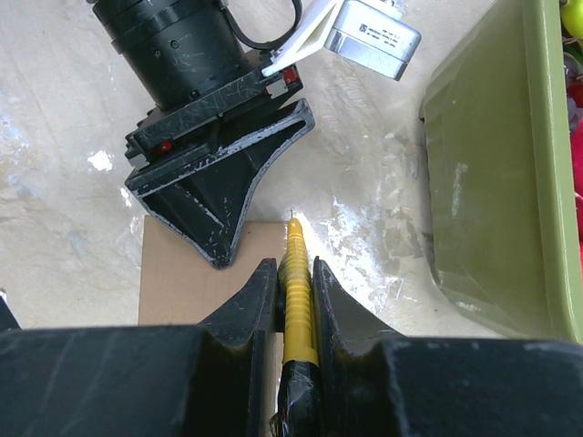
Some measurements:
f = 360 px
farther of point (318,286) and point (328,174) - point (328,174)
est. distance point (230,338) to point (271,78) - 0.133 meters
camera-to-point (354,303) distance - 0.102 meters
measured depth of point (230,338) - 0.073 meters
depth gap point (47,283) vs point (271,78) - 0.114 meters
range to point (322,380) - 0.083 meters
